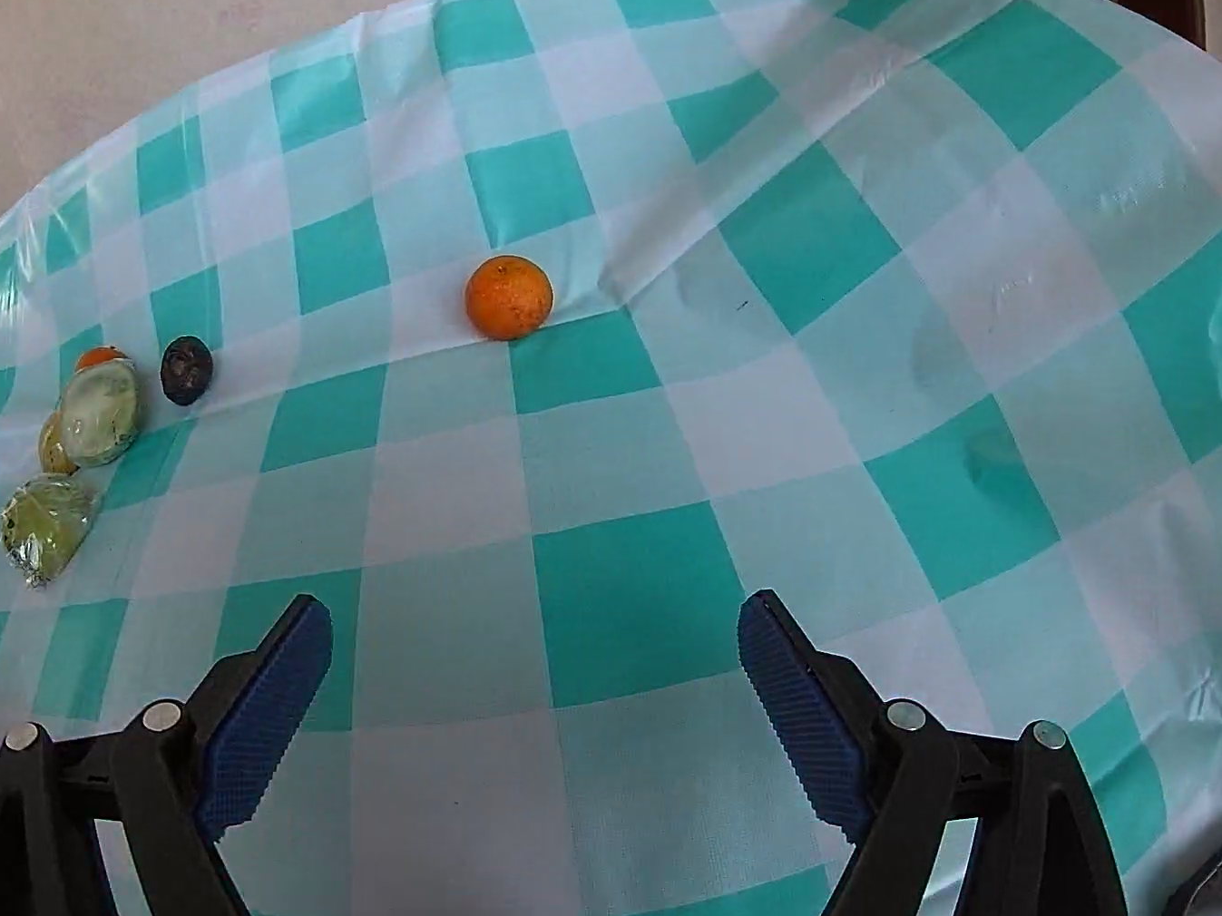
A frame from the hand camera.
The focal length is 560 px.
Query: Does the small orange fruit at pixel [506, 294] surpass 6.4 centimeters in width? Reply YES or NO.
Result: NO
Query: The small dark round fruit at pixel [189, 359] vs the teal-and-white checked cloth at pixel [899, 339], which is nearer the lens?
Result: teal-and-white checked cloth
